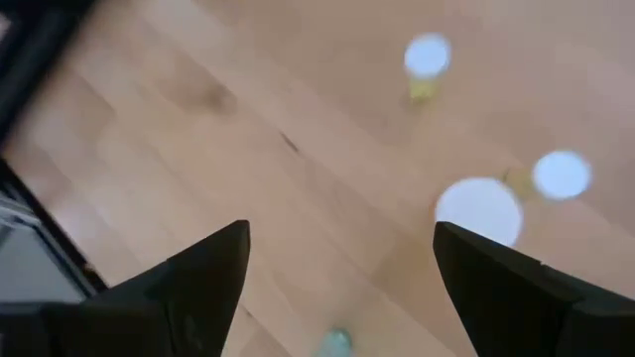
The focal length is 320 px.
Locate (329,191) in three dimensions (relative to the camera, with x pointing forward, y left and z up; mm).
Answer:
(275, -13, -12)

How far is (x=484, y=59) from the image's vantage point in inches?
9.89

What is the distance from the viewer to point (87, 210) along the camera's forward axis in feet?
1.141

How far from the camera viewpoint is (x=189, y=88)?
0.325 metres

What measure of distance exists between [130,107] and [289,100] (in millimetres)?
183

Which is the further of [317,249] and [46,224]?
[46,224]

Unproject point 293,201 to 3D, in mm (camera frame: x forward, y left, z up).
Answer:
(284, 19, -21)

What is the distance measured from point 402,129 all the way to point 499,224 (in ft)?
0.370

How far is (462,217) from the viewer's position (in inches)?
7.21

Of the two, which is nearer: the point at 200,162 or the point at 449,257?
the point at 449,257

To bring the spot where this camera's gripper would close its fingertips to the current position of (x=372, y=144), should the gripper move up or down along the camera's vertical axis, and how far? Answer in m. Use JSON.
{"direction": "up", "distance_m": 0.046}

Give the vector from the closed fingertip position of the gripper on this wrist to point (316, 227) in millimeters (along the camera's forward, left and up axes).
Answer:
(167, 9, -24)

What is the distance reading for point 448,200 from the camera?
186mm

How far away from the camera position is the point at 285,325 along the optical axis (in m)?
0.275

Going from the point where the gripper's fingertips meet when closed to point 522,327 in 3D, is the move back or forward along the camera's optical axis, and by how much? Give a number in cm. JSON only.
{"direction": "back", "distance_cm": 4.1}

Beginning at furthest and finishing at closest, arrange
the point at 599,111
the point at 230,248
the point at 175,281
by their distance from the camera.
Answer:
the point at 599,111
the point at 230,248
the point at 175,281

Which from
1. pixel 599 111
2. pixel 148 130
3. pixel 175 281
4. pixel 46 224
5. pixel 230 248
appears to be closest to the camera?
pixel 175 281

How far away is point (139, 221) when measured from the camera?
1.074 ft

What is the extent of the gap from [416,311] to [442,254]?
0.172 m

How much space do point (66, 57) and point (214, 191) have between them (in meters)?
0.262

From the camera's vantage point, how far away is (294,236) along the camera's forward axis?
280mm

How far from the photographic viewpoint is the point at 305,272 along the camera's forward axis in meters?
0.275

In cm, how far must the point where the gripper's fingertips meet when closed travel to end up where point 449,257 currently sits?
3.3

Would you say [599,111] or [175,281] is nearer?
[175,281]

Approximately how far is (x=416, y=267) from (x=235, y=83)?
233mm

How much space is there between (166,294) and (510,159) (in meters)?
0.254

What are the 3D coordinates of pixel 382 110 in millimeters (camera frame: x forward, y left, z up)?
(270, -57, 56)
